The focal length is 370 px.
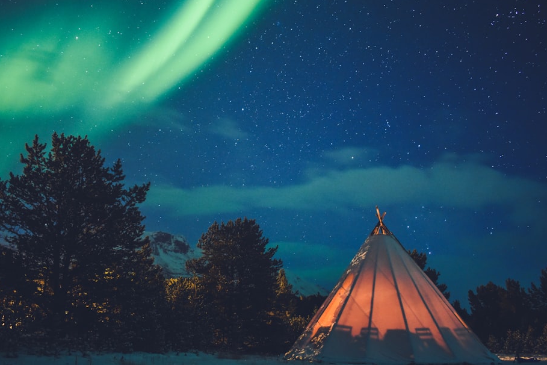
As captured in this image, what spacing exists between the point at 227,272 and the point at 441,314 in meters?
14.4

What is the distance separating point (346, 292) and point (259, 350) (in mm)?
12735

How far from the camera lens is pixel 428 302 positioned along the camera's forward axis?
12.6 metres

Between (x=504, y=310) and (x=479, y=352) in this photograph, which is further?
(x=504, y=310)

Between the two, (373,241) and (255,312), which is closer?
(373,241)

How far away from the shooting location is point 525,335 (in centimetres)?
2478

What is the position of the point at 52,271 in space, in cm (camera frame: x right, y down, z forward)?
(-801, 325, 1329)

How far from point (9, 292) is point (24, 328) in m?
1.53

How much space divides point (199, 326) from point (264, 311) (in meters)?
6.63

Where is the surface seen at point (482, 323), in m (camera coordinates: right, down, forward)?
(19.62, 13.19, 34.87)

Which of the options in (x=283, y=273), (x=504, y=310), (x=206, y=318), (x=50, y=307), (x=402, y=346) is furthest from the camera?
(x=283, y=273)

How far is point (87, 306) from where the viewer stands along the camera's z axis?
13.4m

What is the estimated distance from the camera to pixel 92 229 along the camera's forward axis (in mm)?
14176

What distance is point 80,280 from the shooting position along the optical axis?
13.5 metres

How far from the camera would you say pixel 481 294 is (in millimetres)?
36655

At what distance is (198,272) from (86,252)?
11.5 metres

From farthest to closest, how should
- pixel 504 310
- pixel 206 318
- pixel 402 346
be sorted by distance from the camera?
pixel 504 310 > pixel 206 318 > pixel 402 346

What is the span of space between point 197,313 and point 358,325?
461 inches

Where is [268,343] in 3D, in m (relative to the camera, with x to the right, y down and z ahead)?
(-0.35, 10.27, 23.49)

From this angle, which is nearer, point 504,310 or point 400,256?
point 400,256

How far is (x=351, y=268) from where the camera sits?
14184mm

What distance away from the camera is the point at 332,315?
12588mm

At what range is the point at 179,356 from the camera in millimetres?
12952
